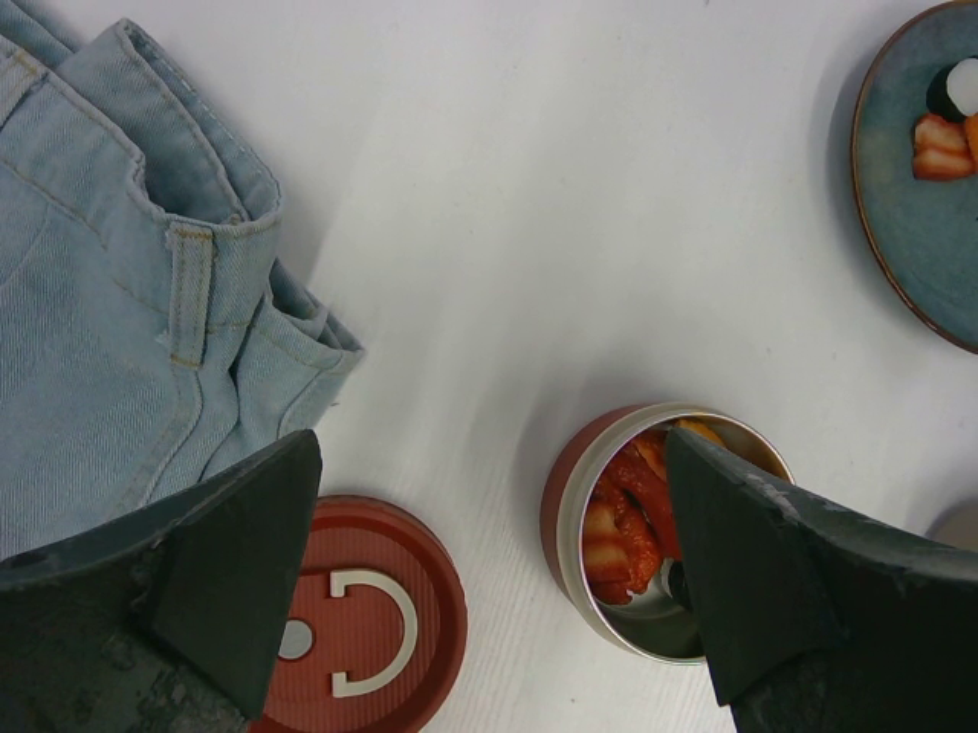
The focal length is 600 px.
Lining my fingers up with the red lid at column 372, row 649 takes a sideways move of 5.3 cm left.
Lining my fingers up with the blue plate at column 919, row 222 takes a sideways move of 25.4 cm right.
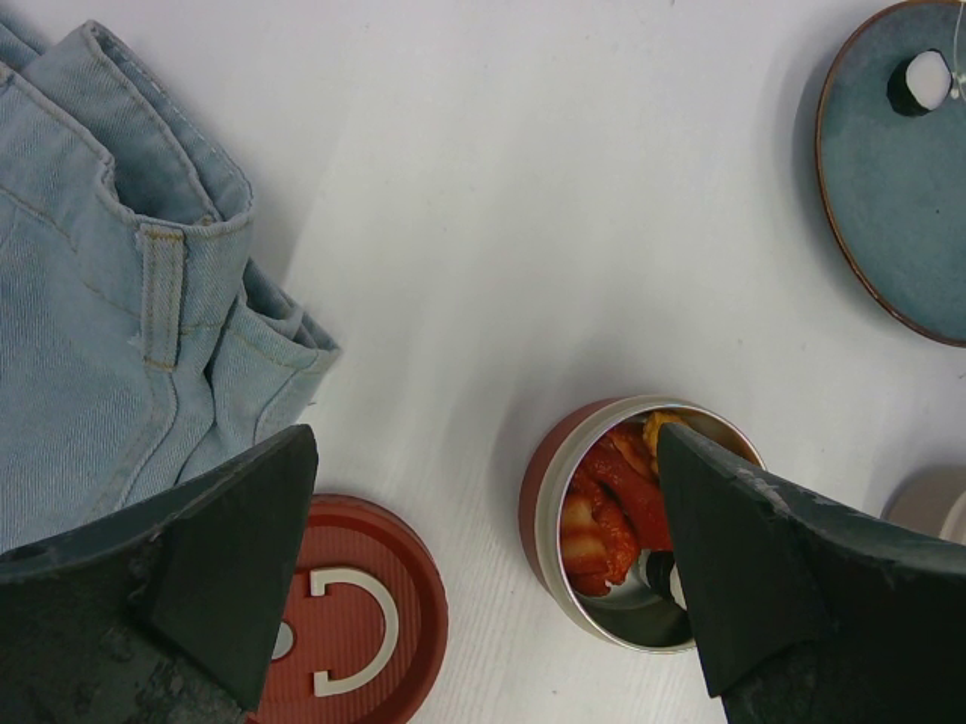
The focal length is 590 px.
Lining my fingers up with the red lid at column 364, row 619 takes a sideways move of 5.4 cm left.
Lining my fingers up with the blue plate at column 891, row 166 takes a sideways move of 25.0 cm right.
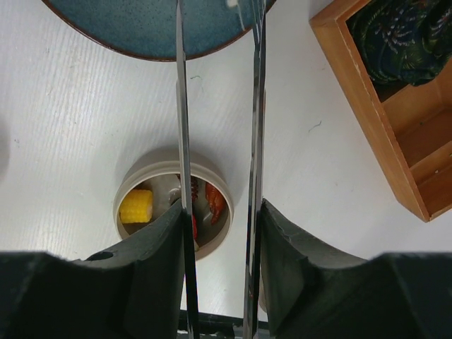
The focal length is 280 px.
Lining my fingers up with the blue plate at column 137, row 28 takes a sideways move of 6.7 cm left.
